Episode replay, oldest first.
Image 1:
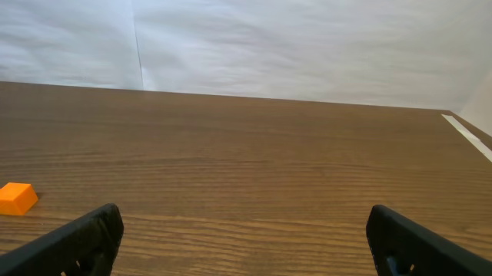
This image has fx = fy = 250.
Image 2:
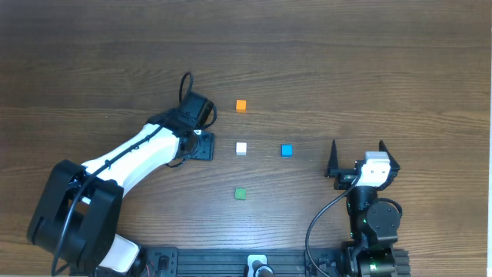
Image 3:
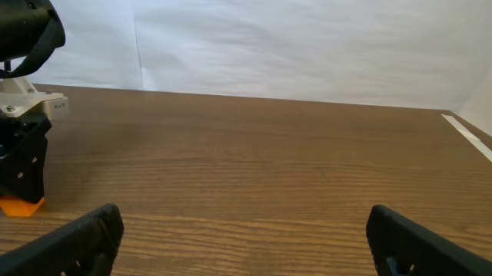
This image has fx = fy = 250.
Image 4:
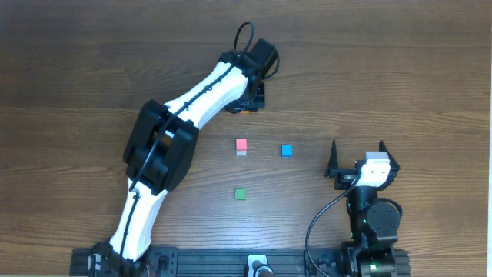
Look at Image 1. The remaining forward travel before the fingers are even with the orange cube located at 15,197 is 5.6 inches.
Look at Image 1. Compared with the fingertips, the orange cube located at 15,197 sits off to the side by 10.4 inches to the left.
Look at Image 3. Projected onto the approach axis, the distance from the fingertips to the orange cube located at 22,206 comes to 5.4 inches.
